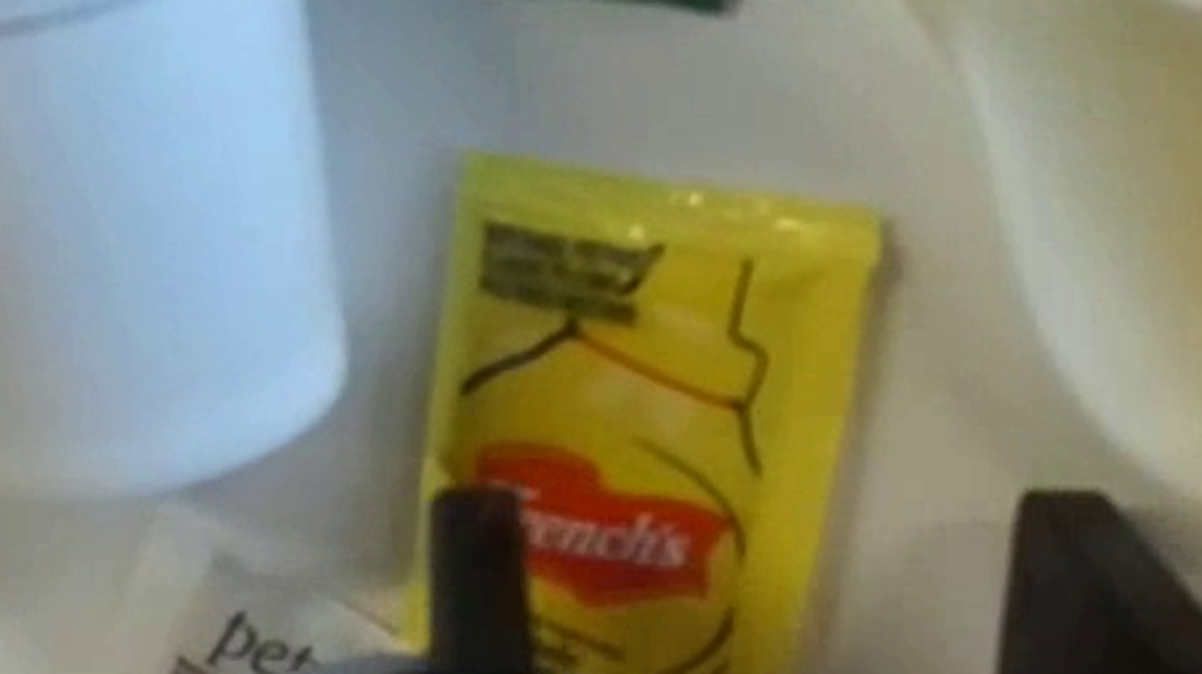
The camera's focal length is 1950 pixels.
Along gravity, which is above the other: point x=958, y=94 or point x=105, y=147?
point x=105, y=147
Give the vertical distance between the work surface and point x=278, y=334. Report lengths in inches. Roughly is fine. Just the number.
1
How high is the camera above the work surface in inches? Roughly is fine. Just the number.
7
